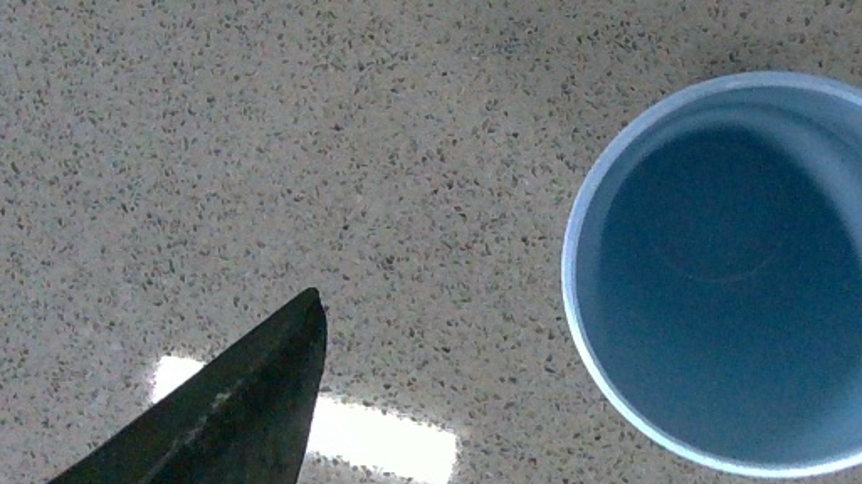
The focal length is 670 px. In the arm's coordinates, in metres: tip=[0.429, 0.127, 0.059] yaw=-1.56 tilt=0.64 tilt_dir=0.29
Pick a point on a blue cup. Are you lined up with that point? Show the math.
Blue cup: pixel (748, 229)
Where the gripper would land if lowered straight down: (612, 291)
Offset right in the image ~ 0.038 m
Offset up in the image ~ 0.015 m
Image right, in the arm's axes = (cos(yaw), sin(yaw)) = (cos(-1.56), sin(-1.56)) = (0.011, -1.000)
Image up, in the arm's axes = (-sin(yaw), cos(yaw)) = (1.000, 0.011)
Move = offset right * image right + offset up * image up = 0.038 * (0.011, -1.000) + 0.015 * (1.000, 0.011) = (0.015, -0.038) m
New position = tip + move = (0.429, 0.127) + (0.015, -0.038) = (0.444, 0.089) m
Length of the move = sqrt(0.015**2 + (-0.038)**2) = 0.041 m
Lined up (within 0.02 m)? 0.041 >= 0.02, so no
